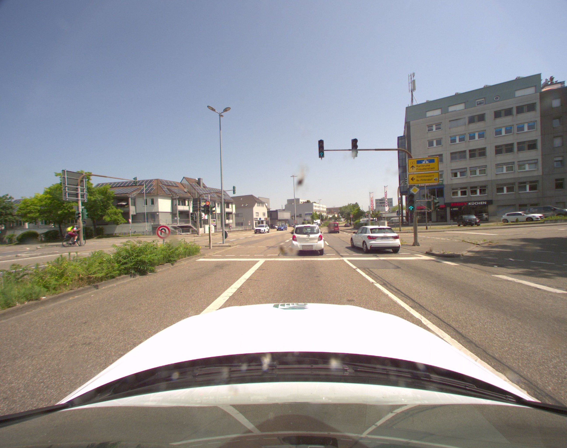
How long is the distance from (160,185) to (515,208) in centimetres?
6463

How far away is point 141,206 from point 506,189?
6549 centimetres

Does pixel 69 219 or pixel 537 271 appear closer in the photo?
pixel 537 271

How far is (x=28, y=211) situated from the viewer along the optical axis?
35831 mm

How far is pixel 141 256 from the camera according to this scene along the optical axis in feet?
22.8

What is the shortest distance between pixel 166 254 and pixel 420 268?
9512 mm

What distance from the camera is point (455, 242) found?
15.2 metres

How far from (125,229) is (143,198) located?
660 centimetres

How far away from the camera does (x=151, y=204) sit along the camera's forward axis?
41.8 m

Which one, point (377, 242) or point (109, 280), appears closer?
point (109, 280)

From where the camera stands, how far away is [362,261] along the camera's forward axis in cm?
841

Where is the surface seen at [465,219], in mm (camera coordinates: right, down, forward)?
(25313, -512, 30145)

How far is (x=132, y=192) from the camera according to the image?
136 feet

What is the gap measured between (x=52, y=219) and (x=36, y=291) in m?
47.1

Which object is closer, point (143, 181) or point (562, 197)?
point (562, 197)

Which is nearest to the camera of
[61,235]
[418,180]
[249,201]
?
[418,180]

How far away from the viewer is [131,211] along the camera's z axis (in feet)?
134

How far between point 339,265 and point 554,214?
38.9m

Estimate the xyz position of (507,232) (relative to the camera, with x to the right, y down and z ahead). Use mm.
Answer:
(20319, 933, 19628)

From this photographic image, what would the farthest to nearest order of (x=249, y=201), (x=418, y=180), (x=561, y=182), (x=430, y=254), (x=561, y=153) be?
(x=249, y=201) → (x=561, y=182) → (x=561, y=153) → (x=418, y=180) → (x=430, y=254)

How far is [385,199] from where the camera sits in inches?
1370

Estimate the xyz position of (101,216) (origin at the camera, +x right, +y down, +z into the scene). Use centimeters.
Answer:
(-3321, -111, 3782)

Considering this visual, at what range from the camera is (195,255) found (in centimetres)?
1035
